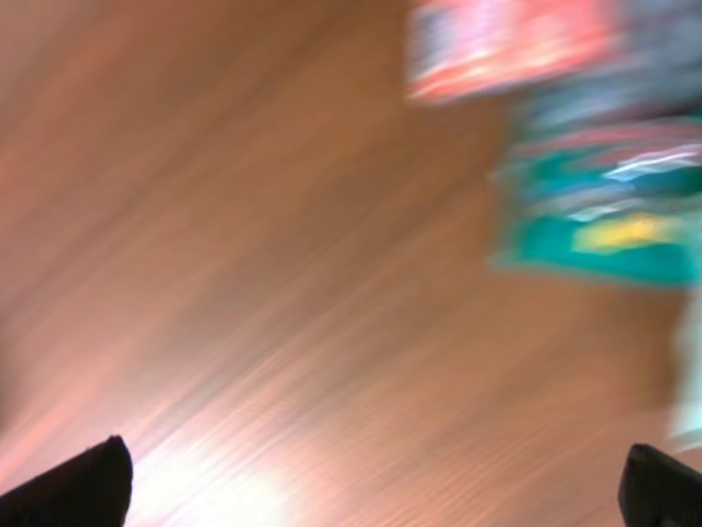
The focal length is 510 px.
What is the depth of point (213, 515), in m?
0.310
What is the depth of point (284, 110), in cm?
29.8
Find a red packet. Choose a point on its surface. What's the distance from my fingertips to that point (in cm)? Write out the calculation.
Where the fingertips would meet: pixel (374, 468), depth ≈ 9.5 cm
Red packet: pixel (491, 44), depth ≈ 24.7 cm
Forward = object depth − fingertip depth = 24.7 − 9.5 = 15.2 cm
Right of the fingertips ≈ 5.7 cm
Down from the fingertips ≈ -15.0 cm
Total distance = √(forward² + right² + down²) = √(15.2² + 5.7² + (-15.0)²) = 22.1 cm
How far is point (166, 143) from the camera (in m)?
0.317
